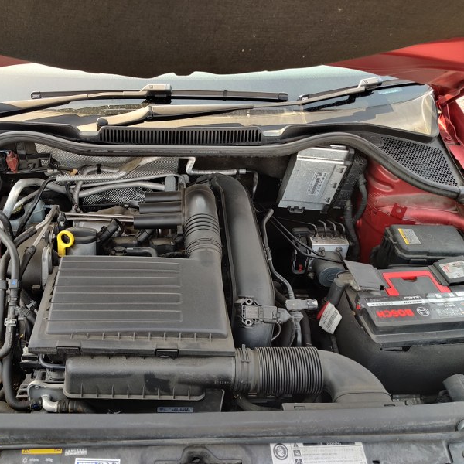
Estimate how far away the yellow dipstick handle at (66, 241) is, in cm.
94.3
